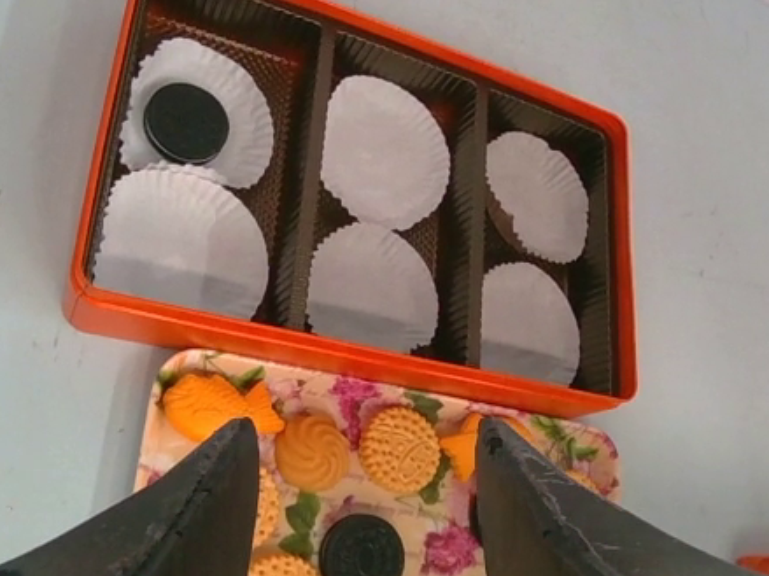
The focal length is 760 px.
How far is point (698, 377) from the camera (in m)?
0.555
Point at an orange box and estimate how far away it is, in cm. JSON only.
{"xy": [361, 46], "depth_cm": 44.4}
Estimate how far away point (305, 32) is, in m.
0.432
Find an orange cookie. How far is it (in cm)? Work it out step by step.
Location: (310, 440)
Edges: (312, 414), (312, 491)
Size in the image = 491 − 414 = 77 px
True size ≈ 4.0 cm
Depth = focal length × true size ÷ size in the image = 760 × 4.0 ÷ 77 = 39.5 cm
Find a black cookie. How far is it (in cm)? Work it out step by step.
Location: (361, 552)
Edges: (319, 558), (403, 558)
Size in the image = 403 − 319 = 84 px
True size ≈ 4.6 cm
Depth = focal length × true size ÷ size in the image = 760 × 4.6 ÷ 84 = 41.6 cm
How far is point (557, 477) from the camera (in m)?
0.111
